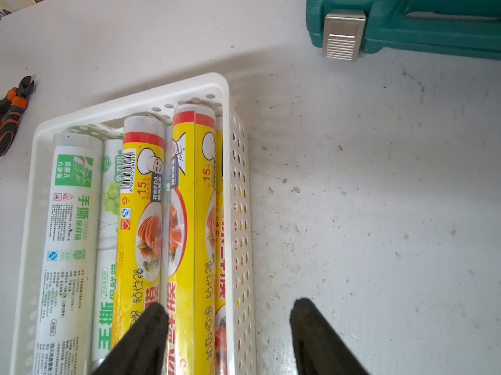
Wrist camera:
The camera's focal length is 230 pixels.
The jaws are nearer to one of the basket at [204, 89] and the green tool case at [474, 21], namely the basket.
